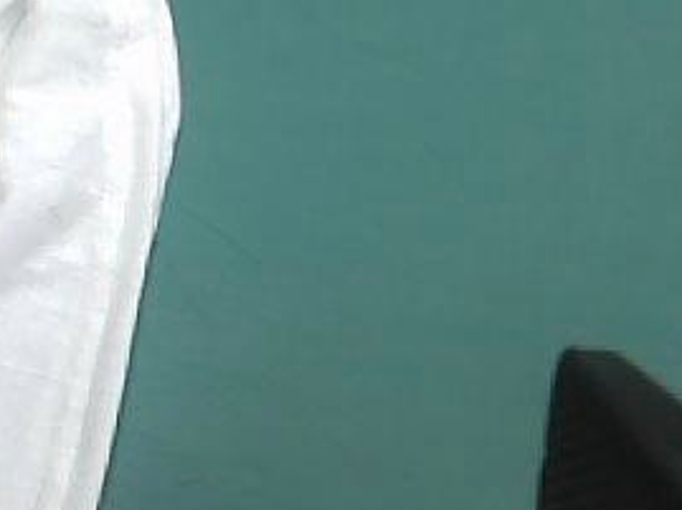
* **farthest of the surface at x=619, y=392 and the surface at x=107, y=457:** surface at x=107, y=457
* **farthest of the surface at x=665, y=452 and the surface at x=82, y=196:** surface at x=82, y=196
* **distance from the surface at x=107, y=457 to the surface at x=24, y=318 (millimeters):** 51
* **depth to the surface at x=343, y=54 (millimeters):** 446
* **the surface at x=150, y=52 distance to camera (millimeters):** 434
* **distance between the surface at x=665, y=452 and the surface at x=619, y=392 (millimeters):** 11
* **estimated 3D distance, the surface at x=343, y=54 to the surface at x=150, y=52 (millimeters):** 69
